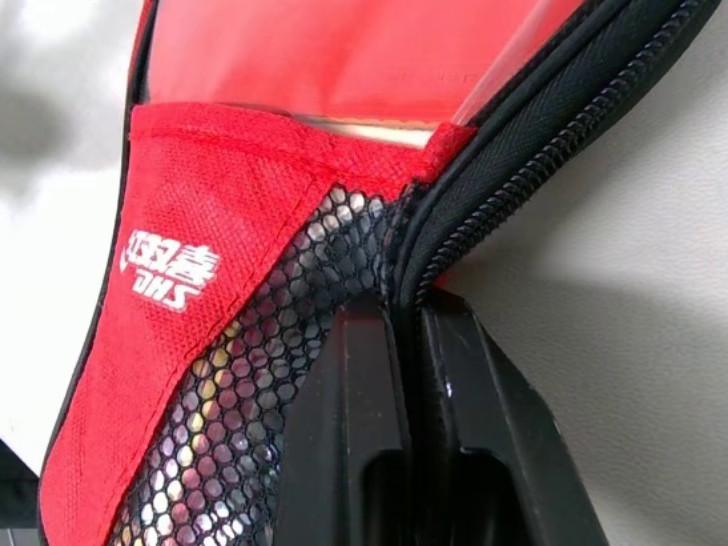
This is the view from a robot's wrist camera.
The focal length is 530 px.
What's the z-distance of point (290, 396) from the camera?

99 mm or so.

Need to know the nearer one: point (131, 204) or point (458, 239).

Point (458, 239) is closest.

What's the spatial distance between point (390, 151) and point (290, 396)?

It comes to 49 mm.

